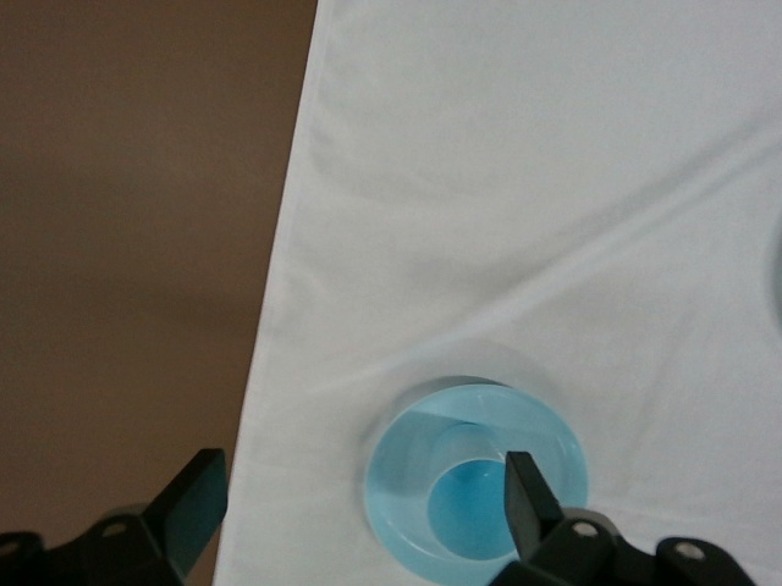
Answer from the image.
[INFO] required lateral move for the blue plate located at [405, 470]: right
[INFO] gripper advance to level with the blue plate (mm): 226
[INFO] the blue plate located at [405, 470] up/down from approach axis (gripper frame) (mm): down by 104
